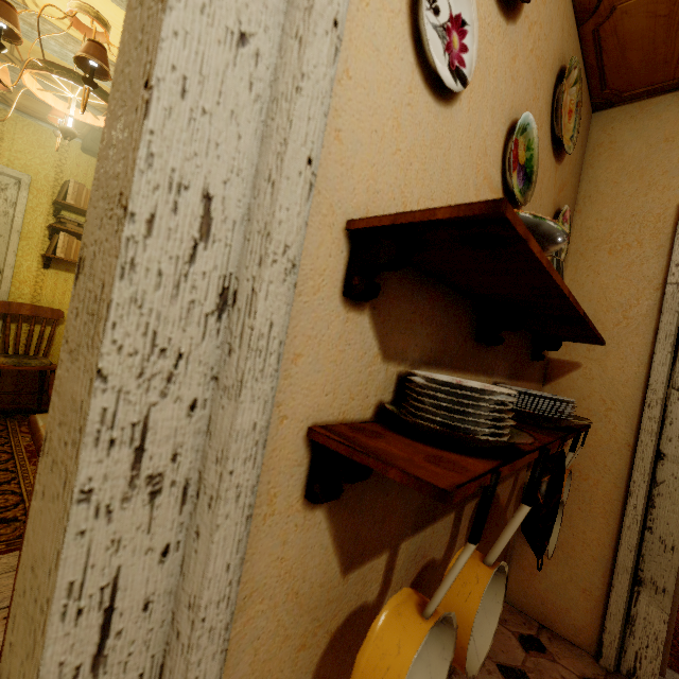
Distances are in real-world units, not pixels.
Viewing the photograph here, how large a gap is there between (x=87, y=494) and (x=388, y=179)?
2.36 ft

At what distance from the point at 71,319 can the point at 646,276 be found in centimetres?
236

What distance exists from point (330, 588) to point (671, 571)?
1.82 meters

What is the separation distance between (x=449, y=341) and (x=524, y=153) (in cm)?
80

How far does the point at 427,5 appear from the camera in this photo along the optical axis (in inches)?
28.0

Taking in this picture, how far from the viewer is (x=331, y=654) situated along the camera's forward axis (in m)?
0.79

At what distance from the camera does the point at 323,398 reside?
65 cm

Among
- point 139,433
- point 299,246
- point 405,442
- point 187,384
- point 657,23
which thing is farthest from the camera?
point 657,23

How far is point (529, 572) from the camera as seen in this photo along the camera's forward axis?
1.93 metres

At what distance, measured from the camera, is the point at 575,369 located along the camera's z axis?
6.25ft

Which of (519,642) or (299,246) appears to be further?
(519,642)

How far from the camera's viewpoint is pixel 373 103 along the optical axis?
648mm

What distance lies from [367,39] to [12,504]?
287cm

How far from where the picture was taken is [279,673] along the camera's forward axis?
668 millimetres

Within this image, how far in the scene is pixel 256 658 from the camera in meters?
0.62

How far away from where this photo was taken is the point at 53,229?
3461 mm

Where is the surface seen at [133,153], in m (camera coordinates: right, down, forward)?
(-0.24, -0.21, 0.39)

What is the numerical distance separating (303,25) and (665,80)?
2.30m

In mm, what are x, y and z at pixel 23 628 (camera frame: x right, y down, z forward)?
(-417, 382, 449)

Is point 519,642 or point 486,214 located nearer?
point 486,214

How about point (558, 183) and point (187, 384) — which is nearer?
point (187, 384)

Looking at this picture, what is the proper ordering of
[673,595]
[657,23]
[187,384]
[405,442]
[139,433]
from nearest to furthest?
[139,433]
[187,384]
[405,442]
[657,23]
[673,595]

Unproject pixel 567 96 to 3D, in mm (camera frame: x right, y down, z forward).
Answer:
(1025, -1097, 1529)
